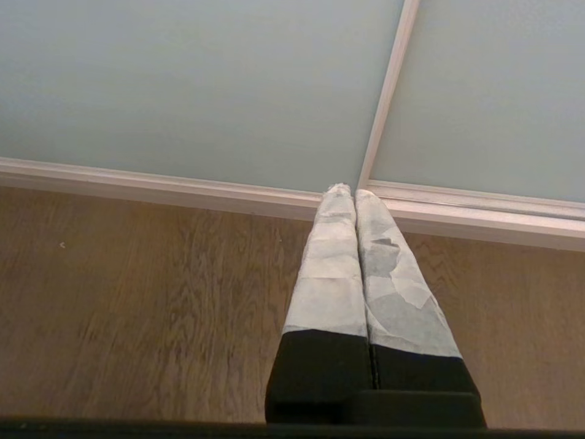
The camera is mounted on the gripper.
1. Depth estimate for point x=294, y=174, please. I need it in inches. Digits only.
27.4
2. what's the real distance point x=490, y=45 to point x=294, y=174
I need it in inches. Digits only.
14.2
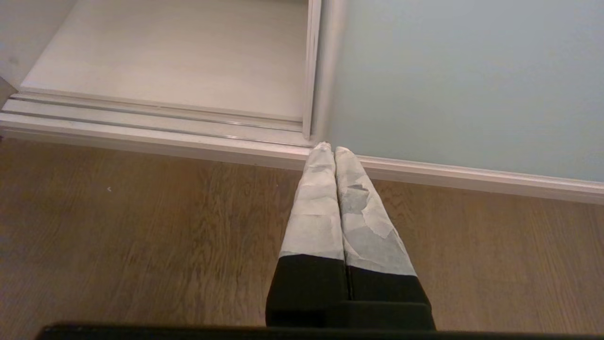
3. Depth estimate for point x=573, y=314, please. I need it in inches. Digits only.
25.9
4. what's the real distance point x=500, y=115 to point x=135, y=250
I need it in inches. Digits only.
31.1
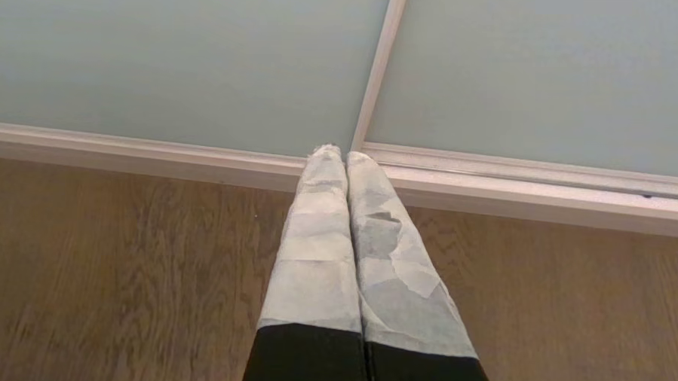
5. Depth estimate for point x=651, y=39, please. I need it in inches. Digits only.
20.2
6. what's the real distance point x=651, y=39 to point x=409, y=142
I need it in inches. Digits only.
11.7
